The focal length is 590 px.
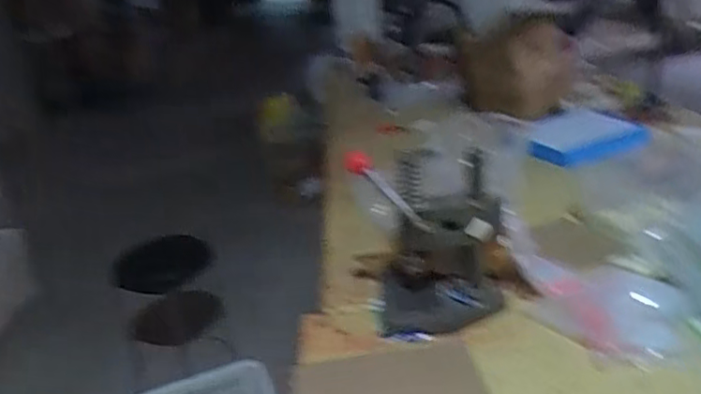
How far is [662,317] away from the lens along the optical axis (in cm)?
98.7

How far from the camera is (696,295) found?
102.5 centimetres

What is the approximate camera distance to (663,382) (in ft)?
2.884

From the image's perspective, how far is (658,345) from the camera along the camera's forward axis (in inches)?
37.09

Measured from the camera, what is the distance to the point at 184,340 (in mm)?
2633

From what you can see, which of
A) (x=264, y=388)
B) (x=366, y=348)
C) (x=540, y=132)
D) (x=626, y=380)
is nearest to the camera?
(x=626, y=380)

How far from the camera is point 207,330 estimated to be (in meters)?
2.641

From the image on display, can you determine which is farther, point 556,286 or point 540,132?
point 540,132

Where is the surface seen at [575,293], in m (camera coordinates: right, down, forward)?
(0.414, 0.176, 1.082)

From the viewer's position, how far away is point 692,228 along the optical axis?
43.03 inches

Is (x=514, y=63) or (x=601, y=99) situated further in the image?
(x=514, y=63)

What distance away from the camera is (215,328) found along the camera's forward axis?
263.5cm

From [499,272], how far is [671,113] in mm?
1526

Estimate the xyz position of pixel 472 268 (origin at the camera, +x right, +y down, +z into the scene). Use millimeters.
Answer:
(229, 134, 1105)

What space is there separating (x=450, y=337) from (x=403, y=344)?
0.085 meters

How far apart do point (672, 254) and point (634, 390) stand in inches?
14.02

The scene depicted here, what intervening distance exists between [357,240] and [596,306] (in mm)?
598

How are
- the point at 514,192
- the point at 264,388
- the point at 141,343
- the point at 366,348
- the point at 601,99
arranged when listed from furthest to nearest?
the point at 141,343
the point at 601,99
the point at 264,388
the point at 514,192
the point at 366,348

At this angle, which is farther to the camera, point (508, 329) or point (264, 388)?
point (264, 388)

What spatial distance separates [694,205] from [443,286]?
500 mm

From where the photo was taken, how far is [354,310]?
114.3 cm

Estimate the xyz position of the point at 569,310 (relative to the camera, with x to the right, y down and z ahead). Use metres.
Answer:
(0.390, 0.203, 1.050)

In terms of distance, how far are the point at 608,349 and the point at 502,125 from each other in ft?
2.062
